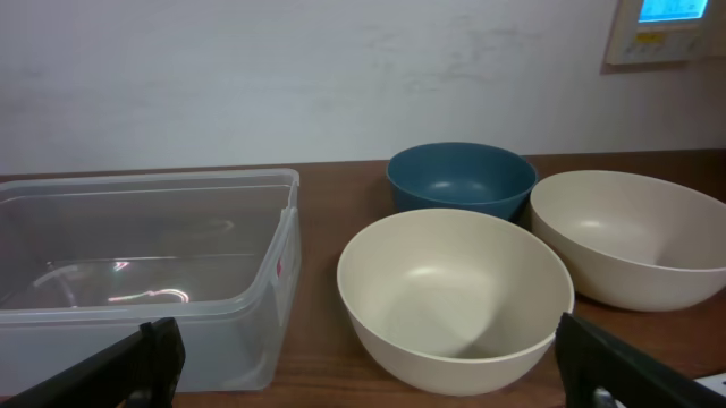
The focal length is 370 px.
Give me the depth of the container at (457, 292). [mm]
339 mm from the camera.
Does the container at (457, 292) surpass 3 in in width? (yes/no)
Yes
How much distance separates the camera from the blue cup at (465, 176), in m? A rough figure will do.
Looks like 0.50 m.
